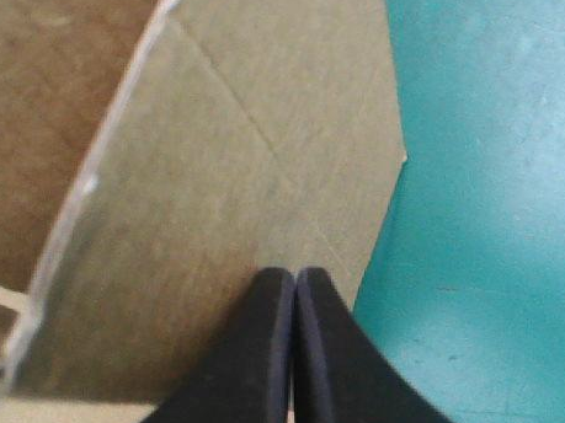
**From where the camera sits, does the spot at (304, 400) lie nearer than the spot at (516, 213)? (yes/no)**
yes

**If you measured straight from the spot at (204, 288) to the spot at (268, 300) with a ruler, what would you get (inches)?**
0.4 inches

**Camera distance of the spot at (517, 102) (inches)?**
9.0 inches

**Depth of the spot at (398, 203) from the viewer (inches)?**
9.7 inches

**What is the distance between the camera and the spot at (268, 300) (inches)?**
4.1 inches

